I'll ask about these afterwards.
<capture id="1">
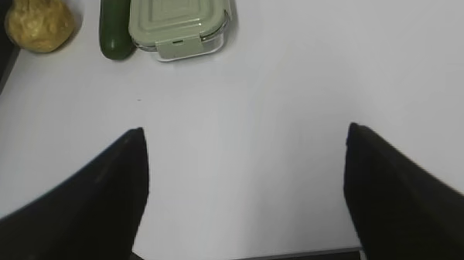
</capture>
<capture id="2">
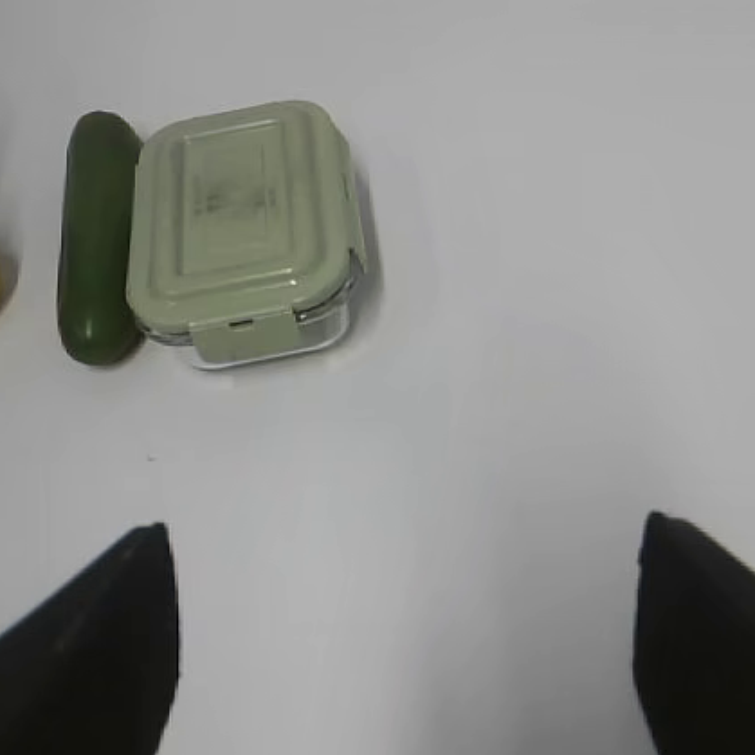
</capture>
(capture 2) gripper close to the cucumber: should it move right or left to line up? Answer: left
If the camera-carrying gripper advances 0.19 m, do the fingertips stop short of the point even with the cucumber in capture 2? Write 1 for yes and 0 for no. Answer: 1
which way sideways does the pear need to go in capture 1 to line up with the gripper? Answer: right
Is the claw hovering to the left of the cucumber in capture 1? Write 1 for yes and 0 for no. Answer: 0
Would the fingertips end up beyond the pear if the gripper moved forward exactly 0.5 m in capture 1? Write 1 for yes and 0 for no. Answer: 1
